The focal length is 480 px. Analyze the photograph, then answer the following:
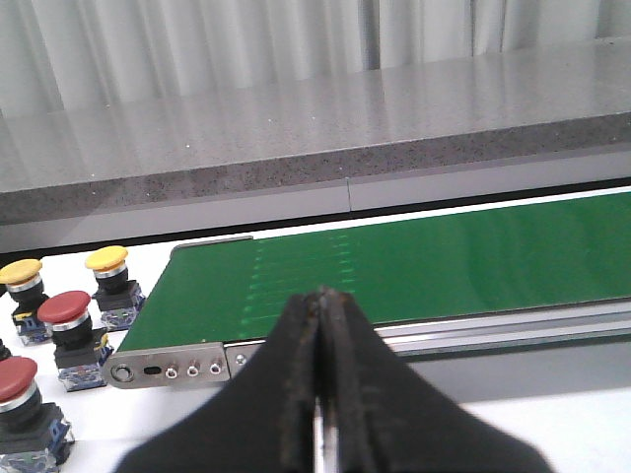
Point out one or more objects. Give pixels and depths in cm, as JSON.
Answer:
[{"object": "green conveyor belt", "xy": [414, 267], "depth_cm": 36.7}]

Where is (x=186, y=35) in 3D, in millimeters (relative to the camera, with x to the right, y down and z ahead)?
(-287, -396, 1077)

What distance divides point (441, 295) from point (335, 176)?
29.7 cm

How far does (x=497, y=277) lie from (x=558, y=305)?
0.045m

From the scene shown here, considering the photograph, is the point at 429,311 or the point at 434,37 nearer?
the point at 429,311

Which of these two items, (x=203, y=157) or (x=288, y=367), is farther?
(x=203, y=157)

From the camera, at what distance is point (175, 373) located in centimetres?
31.1

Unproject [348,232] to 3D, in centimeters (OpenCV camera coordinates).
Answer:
(2.9, 1.6, 43.9)

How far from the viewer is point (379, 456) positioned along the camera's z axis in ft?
0.199

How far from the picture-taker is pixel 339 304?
4.28 inches

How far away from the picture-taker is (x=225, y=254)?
43.3 centimetres

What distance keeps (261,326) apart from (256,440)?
268 mm

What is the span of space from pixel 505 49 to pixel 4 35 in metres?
1.114

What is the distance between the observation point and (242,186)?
607 millimetres

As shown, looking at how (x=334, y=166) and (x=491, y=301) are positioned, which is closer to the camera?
(x=491, y=301)

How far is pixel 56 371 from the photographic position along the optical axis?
424 mm

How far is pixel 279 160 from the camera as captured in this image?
1.939ft

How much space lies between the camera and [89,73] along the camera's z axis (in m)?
1.103
